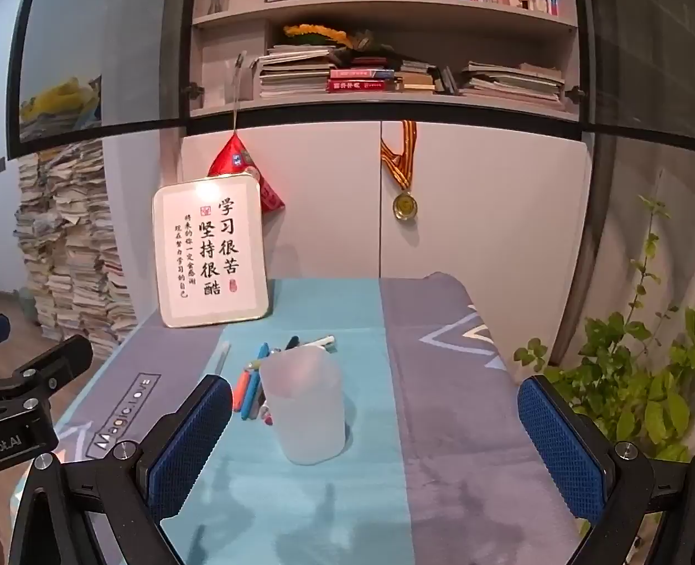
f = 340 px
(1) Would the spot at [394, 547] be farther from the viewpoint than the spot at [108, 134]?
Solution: Nope
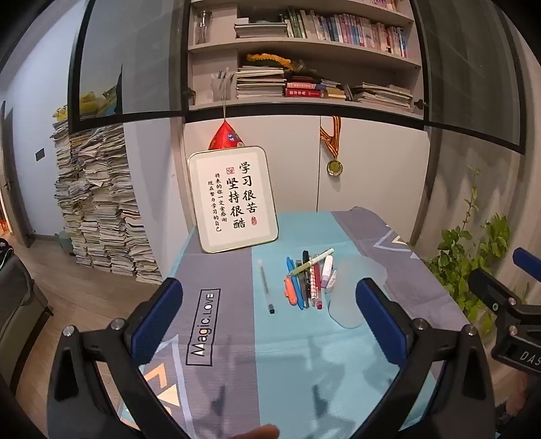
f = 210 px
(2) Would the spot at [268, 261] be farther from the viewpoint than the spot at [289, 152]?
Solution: Nope
